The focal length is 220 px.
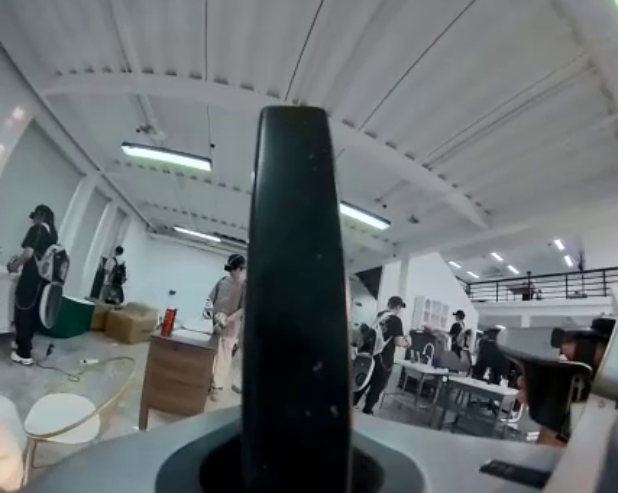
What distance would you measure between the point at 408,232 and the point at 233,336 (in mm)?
3120

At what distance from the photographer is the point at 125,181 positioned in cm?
334.0

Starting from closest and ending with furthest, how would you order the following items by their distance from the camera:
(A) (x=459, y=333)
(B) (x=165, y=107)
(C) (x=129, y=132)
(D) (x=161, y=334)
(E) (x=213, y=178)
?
(D) (x=161, y=334) < (B) (x=165, y=107) < (C) (x=129, y=132) < (E) (x=213, y=178) < (A) (x=459, y=333)

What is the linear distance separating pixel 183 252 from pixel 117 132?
2663 mm

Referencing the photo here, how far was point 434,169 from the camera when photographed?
7.300 ft

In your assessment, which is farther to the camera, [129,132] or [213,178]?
[213,178]

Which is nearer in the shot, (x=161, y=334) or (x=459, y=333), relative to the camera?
(x=161, y=334)

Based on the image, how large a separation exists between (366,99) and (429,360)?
3.16 metres

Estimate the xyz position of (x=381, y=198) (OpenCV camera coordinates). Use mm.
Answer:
(972, -657, 2971)

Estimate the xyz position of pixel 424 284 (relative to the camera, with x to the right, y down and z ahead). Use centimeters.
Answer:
(242.9, 70.7, 433.0)

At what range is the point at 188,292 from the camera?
4034 mm

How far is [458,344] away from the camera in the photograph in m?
3.51

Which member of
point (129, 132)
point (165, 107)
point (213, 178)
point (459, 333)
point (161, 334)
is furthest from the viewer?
point (459, 333)

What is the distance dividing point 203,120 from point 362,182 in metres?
1.95

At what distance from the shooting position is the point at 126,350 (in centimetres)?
228.7

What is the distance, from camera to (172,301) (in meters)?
3.88

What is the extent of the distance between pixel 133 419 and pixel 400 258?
4307 mm

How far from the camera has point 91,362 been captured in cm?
149.0

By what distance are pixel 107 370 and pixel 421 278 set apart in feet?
17.26

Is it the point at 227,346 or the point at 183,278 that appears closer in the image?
the point at 227,346

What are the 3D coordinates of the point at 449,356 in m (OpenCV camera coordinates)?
(1.986, 1.410, 2.540)

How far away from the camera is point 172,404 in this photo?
3.432ft

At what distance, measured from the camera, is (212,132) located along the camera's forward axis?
2275 millimetres
